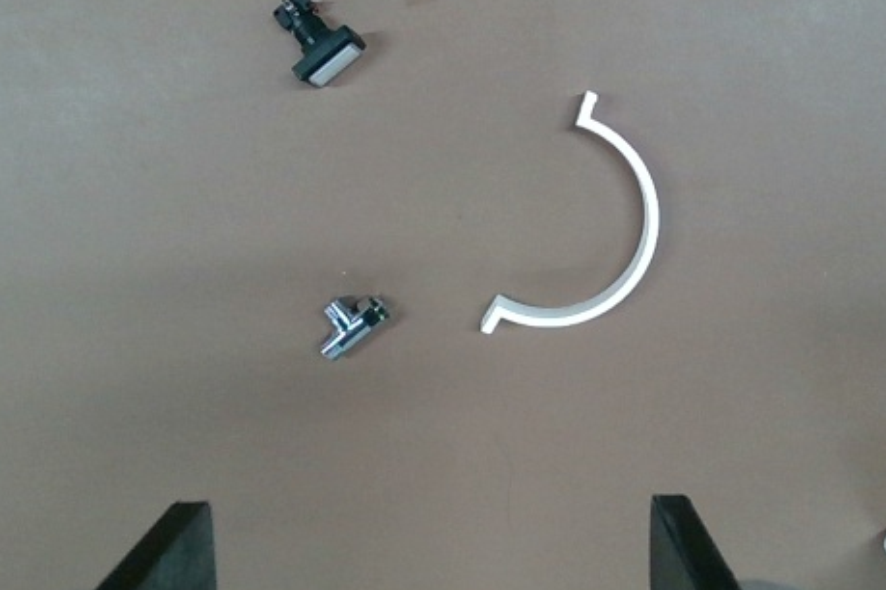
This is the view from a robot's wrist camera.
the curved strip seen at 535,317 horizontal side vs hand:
Right
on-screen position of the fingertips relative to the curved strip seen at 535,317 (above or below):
Below
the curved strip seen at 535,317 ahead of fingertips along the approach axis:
39 cm
